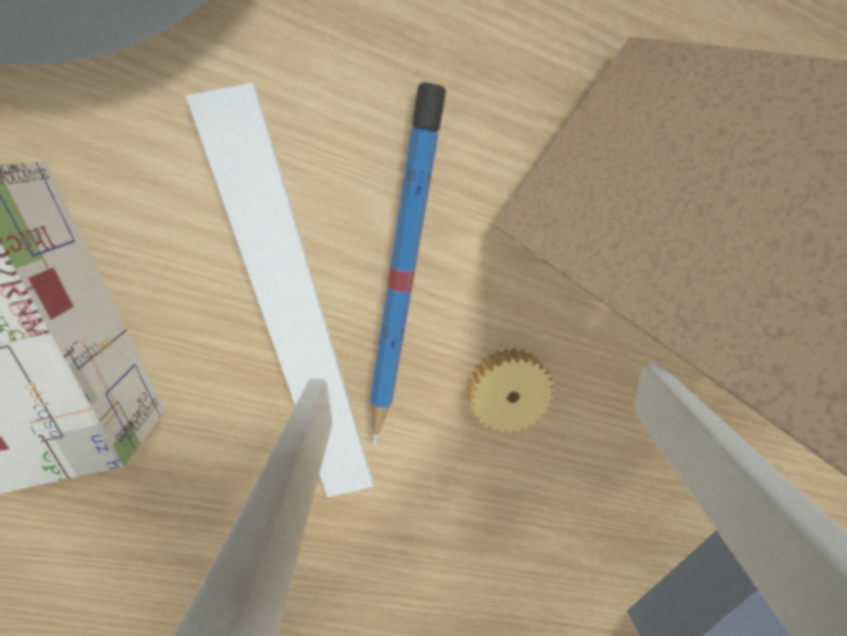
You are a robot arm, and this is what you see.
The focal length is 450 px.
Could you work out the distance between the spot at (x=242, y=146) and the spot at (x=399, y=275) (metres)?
0.066 m
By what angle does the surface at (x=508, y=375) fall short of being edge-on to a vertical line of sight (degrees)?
89°
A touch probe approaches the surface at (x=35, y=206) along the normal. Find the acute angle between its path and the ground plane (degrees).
0°
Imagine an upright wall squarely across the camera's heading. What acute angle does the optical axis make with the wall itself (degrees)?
23°
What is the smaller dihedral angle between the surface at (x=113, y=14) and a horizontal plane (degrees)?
13°
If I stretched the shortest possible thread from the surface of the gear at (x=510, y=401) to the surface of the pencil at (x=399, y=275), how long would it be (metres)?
0.031 m
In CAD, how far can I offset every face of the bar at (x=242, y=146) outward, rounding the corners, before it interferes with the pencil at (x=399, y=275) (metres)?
0.006 m
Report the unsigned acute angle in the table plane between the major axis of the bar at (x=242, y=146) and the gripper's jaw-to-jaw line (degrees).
82°
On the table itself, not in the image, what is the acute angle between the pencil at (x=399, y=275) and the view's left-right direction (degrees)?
80°
